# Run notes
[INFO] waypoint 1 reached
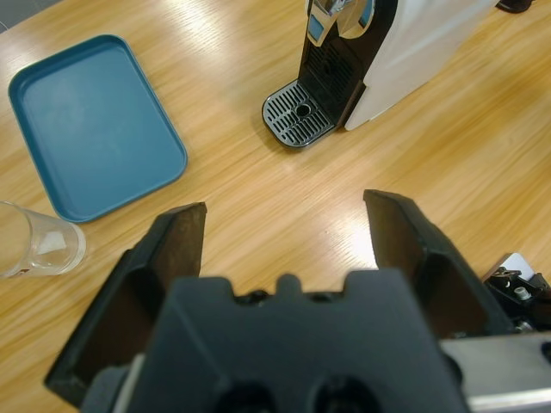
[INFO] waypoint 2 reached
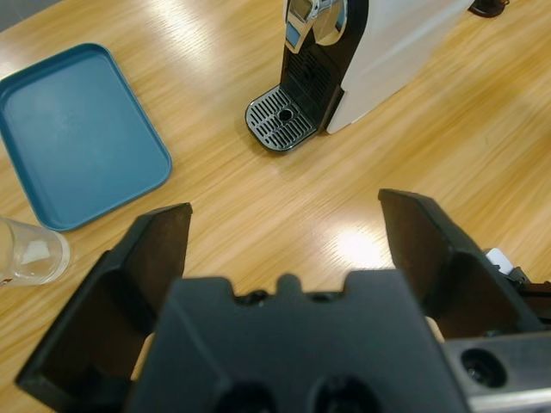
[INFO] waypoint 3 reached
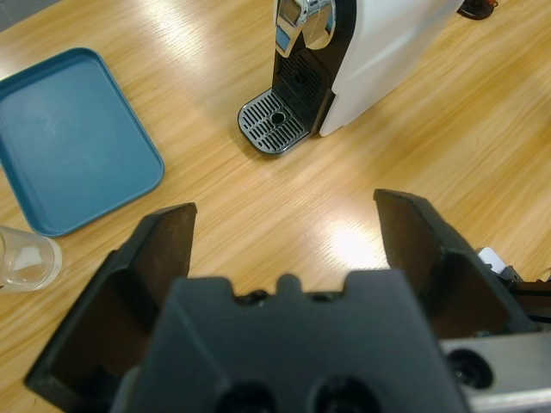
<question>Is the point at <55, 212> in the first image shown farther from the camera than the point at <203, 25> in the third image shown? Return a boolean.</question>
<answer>False</answer>
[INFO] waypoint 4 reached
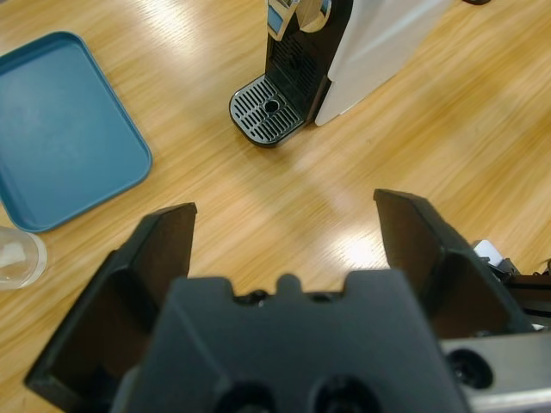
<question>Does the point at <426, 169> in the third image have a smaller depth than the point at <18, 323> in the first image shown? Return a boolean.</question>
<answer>False</answer>
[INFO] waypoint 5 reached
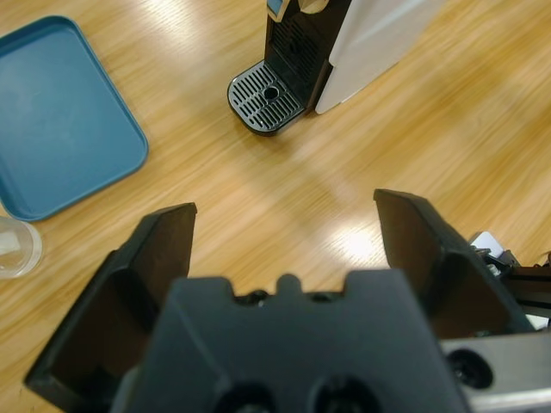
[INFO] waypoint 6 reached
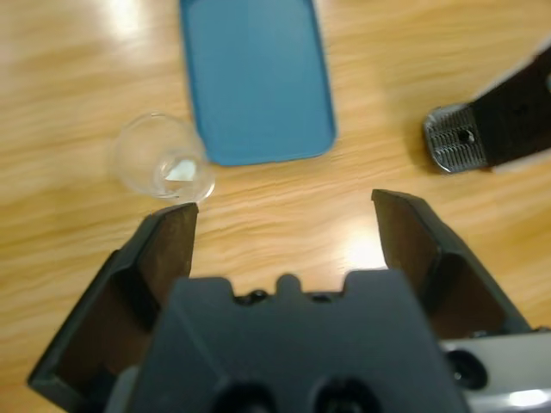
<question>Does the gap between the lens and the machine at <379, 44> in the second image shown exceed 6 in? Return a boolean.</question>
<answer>True</answer>
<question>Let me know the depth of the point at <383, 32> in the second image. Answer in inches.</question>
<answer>Around 8.2 in.</answer>
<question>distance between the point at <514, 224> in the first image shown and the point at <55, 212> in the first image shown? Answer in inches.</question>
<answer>Around 24.3 in.</answer>
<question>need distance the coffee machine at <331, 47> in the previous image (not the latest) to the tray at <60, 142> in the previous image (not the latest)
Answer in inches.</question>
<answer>Around 12.6 in.</answer>
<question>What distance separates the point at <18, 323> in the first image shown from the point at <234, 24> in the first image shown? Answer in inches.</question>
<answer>Around 19.1 in.</answer>
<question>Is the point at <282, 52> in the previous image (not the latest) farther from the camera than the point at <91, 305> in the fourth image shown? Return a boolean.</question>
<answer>True</answer>
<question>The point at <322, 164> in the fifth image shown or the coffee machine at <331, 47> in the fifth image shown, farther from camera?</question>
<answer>The point at <322, 164> in the fifth image shown.</answer>
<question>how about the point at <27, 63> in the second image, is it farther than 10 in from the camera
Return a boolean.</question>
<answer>True</answer>
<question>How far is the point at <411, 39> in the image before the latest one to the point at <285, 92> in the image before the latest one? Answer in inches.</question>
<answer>Around 7.0 in.</answer>
